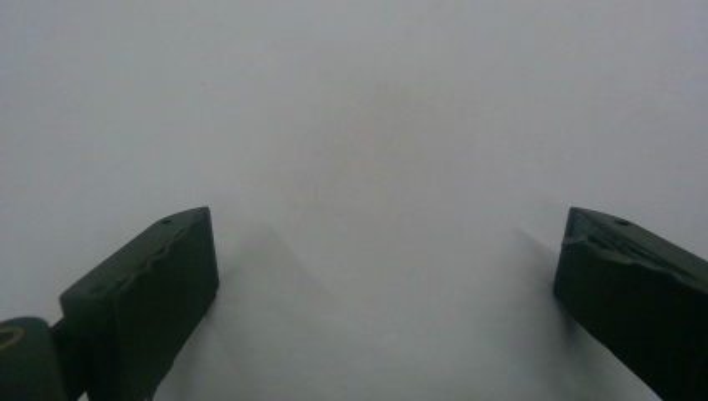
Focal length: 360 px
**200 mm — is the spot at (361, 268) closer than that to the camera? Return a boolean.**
true

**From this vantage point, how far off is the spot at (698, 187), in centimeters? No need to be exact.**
About 11 cm from the camera.

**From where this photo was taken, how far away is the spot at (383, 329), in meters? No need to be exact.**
0.09 m, roughly.

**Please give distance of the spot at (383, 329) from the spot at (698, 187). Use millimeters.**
Roughly 107 mm in a straight line.

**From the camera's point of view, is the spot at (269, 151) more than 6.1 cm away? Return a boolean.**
true

